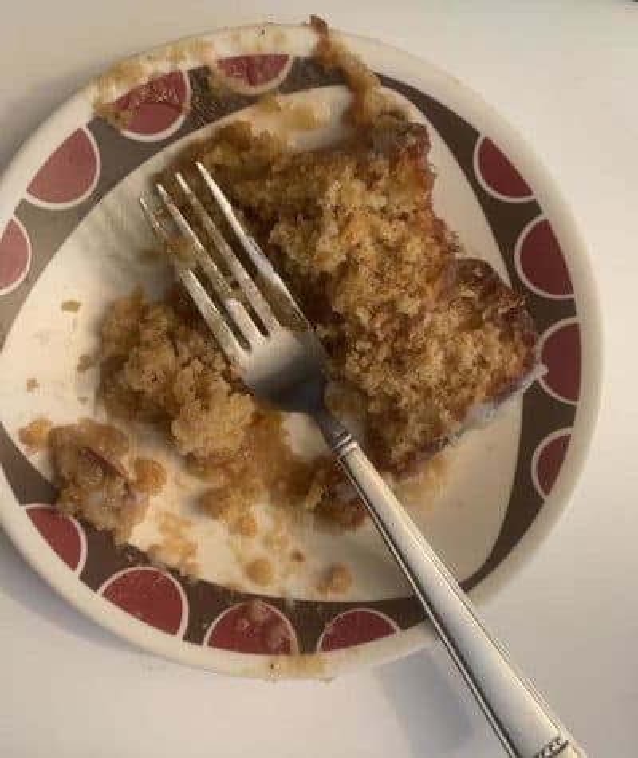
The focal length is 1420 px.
Give your best guess for how wide the fork tines is. Measure in cm.
2.3cm
Looking at this photo, what's the depth of the cake crumb at (96,477)?
(A) 18.3cm
(B) 38.3cm
(B)
need width of the cake crumb at (96,477)
(A) 4.1cm
(B) 2.4cm
(B)
